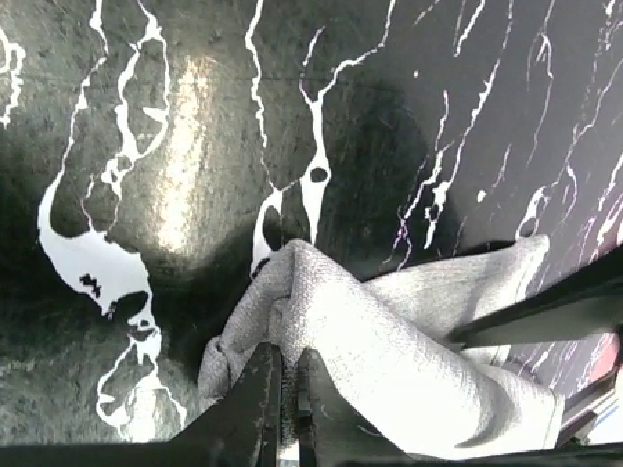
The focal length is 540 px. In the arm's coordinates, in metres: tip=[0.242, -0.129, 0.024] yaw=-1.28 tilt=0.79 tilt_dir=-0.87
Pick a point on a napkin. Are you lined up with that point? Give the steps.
Napkin: pixel (410, 352)
Spot straight below the gripper: (294, 357)
Error right in the image ≈ 0.046 m
Error up in the image ≈ -0.019 m
Image right, in the arm's axes = (cos(yaw), sin(yaw)) = (cos(-1.28), sin(-1.28)) = (0.287, -0.958)
Image up, in the arm's axes = (-sin(yaw), cos(yaw)) = (0.958, 0.287)
Move = error right × image right + error up × image up = 0.046 × (0.287, -0.958) + (-0.019) × (0.958, 0.287) = (-0.005, -0.050) m
Target = tip + move = (0.242, -0.129) + (-0.005, -0.050) = (0.237, -0.179) m
Length of the move = √((-0.005)² + (-0.050)²) = 0.050 m
Lined up (within 0.02 m)? 0.050 ≥ 0.02, so no
